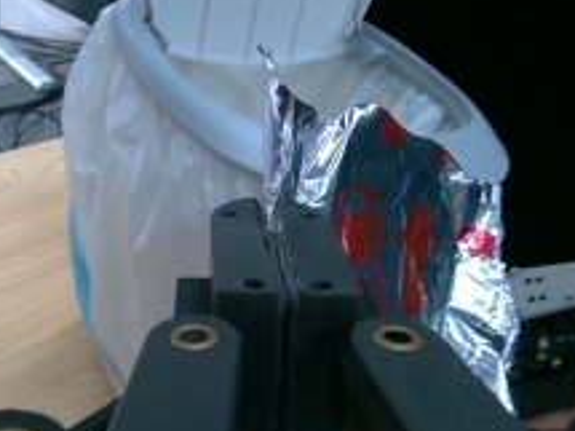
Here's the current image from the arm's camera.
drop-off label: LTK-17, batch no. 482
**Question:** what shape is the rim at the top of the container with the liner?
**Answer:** The rim is rounded, like an oval ring.

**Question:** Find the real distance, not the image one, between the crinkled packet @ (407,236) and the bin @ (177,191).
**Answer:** My estimate is 12.1 centimetres.

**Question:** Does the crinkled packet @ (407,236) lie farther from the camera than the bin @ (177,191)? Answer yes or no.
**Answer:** No.

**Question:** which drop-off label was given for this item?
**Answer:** The drop-off label is LTK-17.

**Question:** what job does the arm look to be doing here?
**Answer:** throwing away a wrapper

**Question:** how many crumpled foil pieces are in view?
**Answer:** just one

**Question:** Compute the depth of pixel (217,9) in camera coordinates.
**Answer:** Close to 32.8 centimetres.

